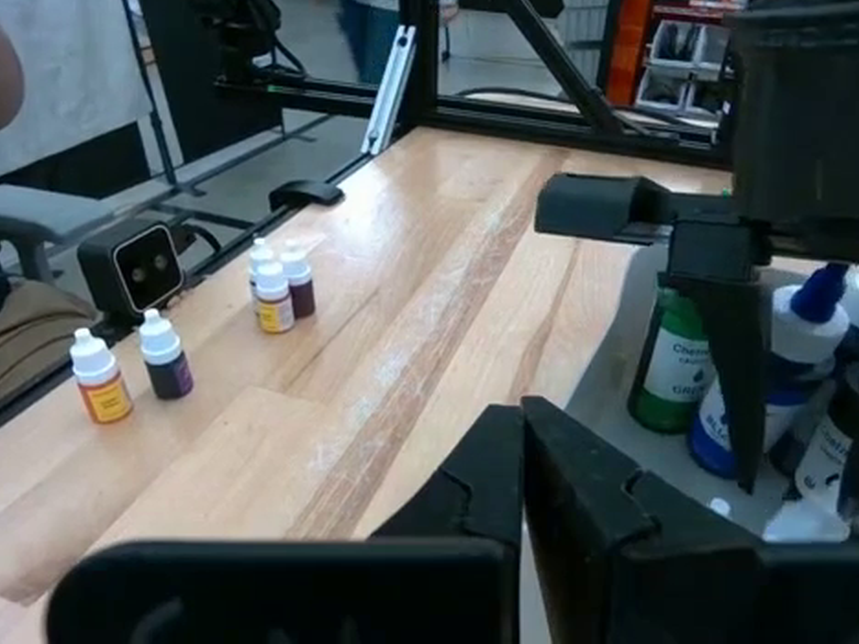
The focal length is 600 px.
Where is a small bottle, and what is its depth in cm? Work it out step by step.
Location: (94, 360)
Edge pixels: (79, 328), (115, 421)
Size in pixels = sqrt((115 - 79)^2 + (421 - 328)^2) = 100 px
Physical size: about 4.9 cm
Depth = focal length * physical size / size in pixels = 600 * 4.9 / 100 = 29.4 cm
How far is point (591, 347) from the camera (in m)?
0.36
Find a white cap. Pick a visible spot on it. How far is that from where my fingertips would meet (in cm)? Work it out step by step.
Where the fingertips would meet: pixel (520, 418), depth: about 10.9 cm
White cap: pixel (158, 338), depth: about 28.6 cm
Ahead = object depth - fingertip depth = 28.6 - 10.9 = 17.7 cm
Right of the fingertips: about -15.7 cm
Down from the fingertips: about -0.8 cm
Total distance = sqrt(ahead^2 + right^2 + down^2) = sqrt(17.7^2 + (-15.7)^2 + (-0.8)^2) = 23.7 cm
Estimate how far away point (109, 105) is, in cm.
225.7
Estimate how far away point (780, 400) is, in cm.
24.4
